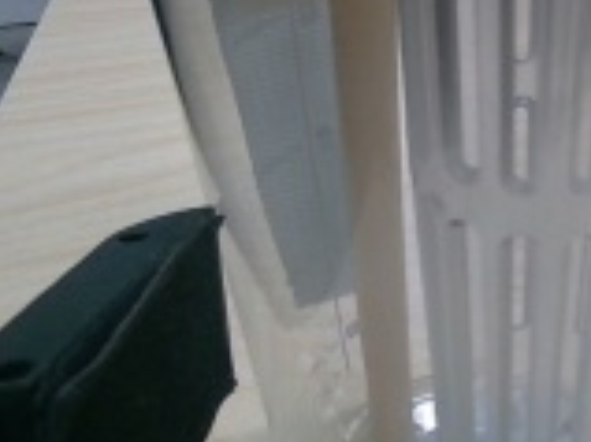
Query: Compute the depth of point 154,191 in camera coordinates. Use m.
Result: 0.276 m
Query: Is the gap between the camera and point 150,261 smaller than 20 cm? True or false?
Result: true
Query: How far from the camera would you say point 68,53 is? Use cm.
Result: 37.4 cm
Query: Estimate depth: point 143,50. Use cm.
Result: 36.7 cm
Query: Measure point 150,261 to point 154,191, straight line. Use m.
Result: 0.190 m
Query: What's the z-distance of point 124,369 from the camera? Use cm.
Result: 7.9 cm
